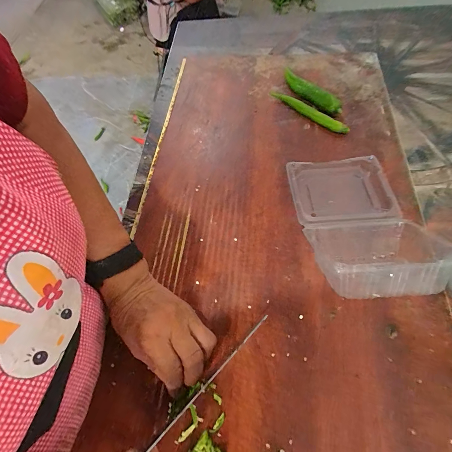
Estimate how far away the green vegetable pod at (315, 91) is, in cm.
48.7
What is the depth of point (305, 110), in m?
0.467
